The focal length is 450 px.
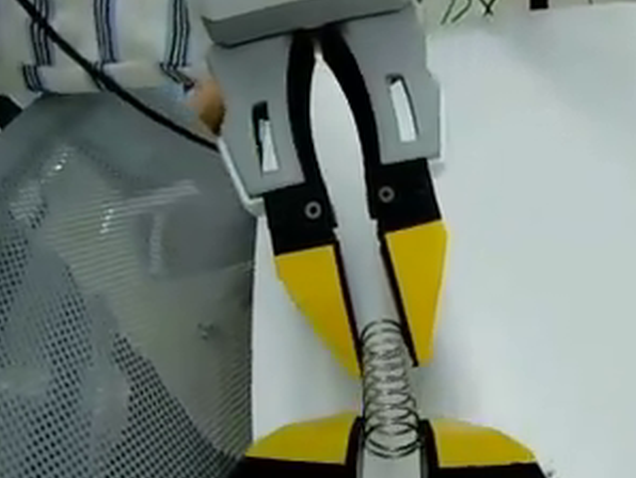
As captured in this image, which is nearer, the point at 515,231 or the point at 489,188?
the point at 515,231

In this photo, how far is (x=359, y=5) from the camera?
144 mm

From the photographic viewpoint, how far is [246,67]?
159 millimetres

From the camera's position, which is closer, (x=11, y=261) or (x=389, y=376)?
(x=389, y=376)

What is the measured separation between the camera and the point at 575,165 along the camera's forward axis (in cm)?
29.1

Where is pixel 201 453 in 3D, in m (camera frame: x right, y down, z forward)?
(-0.069, 0.121, 0.232)

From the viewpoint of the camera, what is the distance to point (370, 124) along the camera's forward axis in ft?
0.517

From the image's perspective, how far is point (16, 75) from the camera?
23.9 cm

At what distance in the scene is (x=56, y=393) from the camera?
18.4cm

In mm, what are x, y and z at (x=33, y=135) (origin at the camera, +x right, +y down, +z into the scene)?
(-184, -62, 241)

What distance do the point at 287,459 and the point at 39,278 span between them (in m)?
0.197

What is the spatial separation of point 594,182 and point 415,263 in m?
0.212

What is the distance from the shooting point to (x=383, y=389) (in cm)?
13.3

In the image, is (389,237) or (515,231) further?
(515,231)

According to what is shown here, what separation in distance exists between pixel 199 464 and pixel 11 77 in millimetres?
269

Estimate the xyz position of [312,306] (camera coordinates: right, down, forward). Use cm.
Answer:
(-0.2, 2.2, 14.8)

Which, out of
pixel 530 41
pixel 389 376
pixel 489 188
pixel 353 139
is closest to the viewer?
pixel 389 376

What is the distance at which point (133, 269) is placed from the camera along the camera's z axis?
10.81 inches

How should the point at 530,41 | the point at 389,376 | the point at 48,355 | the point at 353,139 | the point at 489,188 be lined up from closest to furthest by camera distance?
the point at 389,376
the point at 48,355
the point at 489,188
the point at 353,139
the point at 530,41

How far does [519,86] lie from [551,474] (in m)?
0.358

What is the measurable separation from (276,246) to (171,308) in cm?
16.0

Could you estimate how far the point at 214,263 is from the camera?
32.1cm
